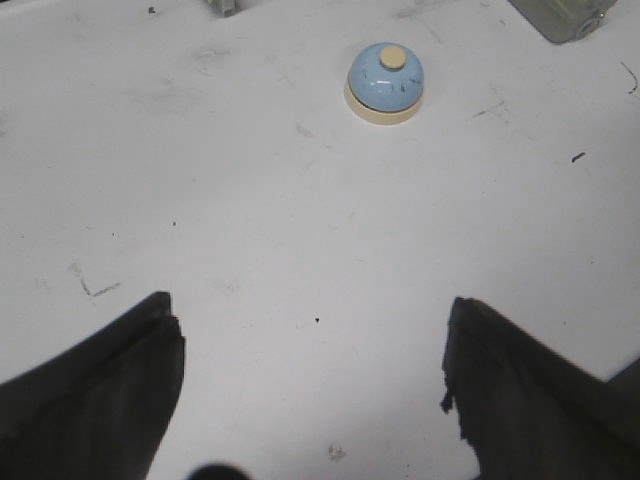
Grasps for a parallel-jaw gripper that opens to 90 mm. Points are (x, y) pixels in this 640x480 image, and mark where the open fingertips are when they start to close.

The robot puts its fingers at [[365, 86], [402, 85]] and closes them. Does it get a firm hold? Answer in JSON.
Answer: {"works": false, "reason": "too_narrow"}

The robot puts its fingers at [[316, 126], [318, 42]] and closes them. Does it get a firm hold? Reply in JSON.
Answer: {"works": false, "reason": "misses"}

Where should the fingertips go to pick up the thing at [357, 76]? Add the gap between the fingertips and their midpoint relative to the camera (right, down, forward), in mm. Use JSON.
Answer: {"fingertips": [[335, 75], [433, 103]], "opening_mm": 81, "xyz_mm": [50, -102, 391]}

